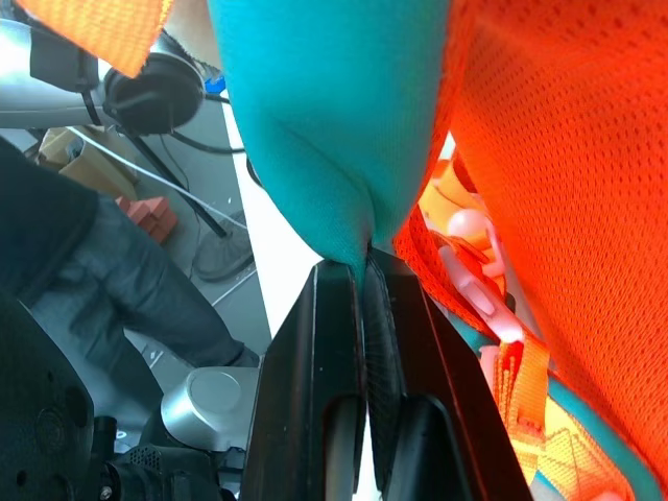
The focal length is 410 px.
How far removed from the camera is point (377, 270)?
7.8cm

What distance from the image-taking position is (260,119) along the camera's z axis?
75 mm

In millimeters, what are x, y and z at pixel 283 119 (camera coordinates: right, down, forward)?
(-8, -24, 75)

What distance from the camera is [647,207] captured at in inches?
3.73

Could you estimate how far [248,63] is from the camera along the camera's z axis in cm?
6.9

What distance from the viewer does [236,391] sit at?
1.297 ft

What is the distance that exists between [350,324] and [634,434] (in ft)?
0.454

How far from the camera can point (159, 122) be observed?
0.879 ft

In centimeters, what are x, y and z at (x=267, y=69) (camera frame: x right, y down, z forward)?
(-1.0, -3.1, 6.9)

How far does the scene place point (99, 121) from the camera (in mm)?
289

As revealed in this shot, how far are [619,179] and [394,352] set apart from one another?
0.077 meters

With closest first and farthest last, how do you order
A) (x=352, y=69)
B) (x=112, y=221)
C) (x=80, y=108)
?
(x=352, y=69)
(x=80, y=108)
(x=112, y=221)

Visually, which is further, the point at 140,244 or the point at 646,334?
the point at 140,244

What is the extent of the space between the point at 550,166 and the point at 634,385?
7.8 cm

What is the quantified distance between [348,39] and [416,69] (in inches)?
0.50

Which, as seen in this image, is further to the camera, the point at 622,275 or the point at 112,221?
the point at 112,221

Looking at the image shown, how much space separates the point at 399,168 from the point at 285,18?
0.034 metres

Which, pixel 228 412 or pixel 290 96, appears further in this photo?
pixel 228 412

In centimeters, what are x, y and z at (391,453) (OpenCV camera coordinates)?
(1.0, 3.1, 6.2)

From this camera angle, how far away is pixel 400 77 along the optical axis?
6.8 centimetres

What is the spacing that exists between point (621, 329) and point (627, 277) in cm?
2.1

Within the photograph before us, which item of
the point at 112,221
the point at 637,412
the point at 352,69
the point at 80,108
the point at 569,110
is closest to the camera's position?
the point at 352,69

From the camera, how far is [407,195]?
0.290ft
